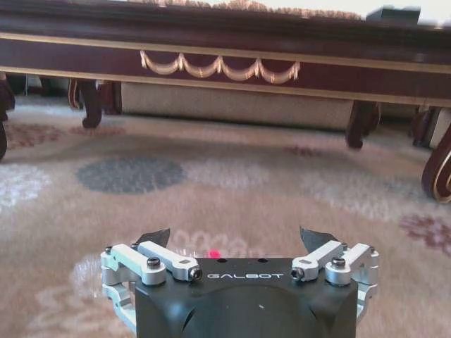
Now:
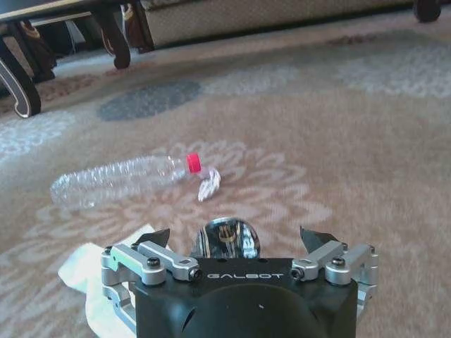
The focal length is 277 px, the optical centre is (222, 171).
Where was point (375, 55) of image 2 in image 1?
[327, 171]
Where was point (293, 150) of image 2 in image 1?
[289, 254]
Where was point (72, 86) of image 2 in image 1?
[35, 137]
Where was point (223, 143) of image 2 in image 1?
[224, 237]
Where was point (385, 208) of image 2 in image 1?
[376, 320]
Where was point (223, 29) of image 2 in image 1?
[191, 114]
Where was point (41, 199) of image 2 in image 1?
[38, 279]
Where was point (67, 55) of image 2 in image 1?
[18, 95]
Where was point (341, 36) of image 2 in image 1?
[294, 146]
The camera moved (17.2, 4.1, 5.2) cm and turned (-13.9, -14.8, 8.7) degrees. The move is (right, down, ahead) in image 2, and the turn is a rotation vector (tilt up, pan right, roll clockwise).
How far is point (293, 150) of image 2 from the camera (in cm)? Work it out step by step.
In image 1: (289, 254)
Lens distortion: small
Corrected for the turn = (289, 254) rotated by (13.9, 14.8, -8.7) degrees = (375, 172)
Parallax in x = 375 - 293 = 82 px
Pixels from centre = 375 - 222 = 153 px
Depth = (focal length × move right - pixels from centre × move ahead) / parallax = (277 × 17.2 - 153 × 5.2) / 82 = (4764.4 - 795.6) / 82 = 3968.8 / 82 = 48.4 cm
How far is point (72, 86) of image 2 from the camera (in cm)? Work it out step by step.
In image 1: (35, 137)
Lens distortion: small
Corrected for the turn = (35, 137) rotated by (13.9, 14.8, -8.7) degrees = (112, 96)
Parallax in x = 112 - 72 = 40 px
Pixels from centre = 112 - 222 = -110 px
Depth = (focal length × move right - pixels from centre × move ahead) / parallax = (277 × 17.2 - (-110) × 5.2) / 40 = (4764.4 - (-572)) / 40 = 5336.4 / 40 = 133.4 cm
